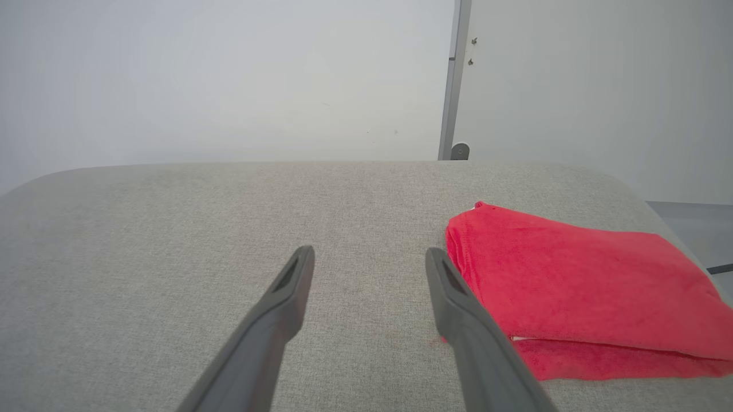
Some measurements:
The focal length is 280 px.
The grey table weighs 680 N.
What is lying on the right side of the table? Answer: A folded red cloth
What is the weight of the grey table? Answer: The grey table weighs 680 N.
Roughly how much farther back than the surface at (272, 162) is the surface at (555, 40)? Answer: Roughly 83 millimetres
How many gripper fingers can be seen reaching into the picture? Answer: Two fingers
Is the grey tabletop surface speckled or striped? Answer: Speckled
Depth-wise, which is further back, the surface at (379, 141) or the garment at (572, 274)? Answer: The surface at (379, 141)
